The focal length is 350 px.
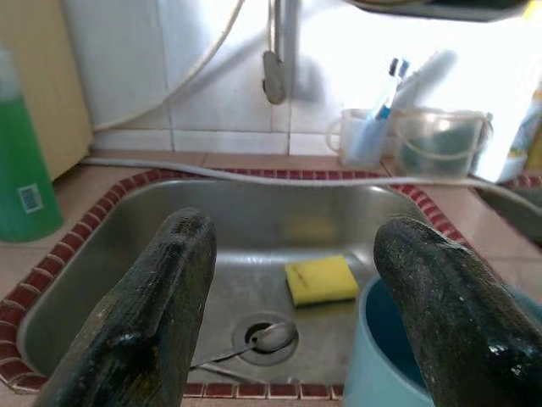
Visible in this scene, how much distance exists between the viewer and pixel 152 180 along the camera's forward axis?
0.483m

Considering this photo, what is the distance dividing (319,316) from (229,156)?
0.923 ft

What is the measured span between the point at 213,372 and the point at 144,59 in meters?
0.438

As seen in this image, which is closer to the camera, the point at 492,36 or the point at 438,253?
the point at 438,253

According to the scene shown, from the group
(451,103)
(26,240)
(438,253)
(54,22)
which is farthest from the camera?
(451,103)

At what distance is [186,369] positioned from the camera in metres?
0.075

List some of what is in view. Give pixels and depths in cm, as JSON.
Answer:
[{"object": "yellow sponge", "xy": [321, 281], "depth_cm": 49.4}]

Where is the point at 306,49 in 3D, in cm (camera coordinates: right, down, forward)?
(4.9, -22.3, 49.7)

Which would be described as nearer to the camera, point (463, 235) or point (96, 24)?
point (463, 235)

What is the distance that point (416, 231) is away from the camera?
0.088 meters

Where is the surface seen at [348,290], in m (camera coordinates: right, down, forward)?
(0.108, 0.127, 0.485)

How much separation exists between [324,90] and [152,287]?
20.06 inches

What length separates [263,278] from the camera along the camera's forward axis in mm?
526

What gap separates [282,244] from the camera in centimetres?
54.4

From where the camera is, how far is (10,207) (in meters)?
0.316

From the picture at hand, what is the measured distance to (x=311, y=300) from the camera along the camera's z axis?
1.562 feet

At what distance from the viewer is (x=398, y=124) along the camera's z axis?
18.52 inches

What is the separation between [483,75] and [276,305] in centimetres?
44.2
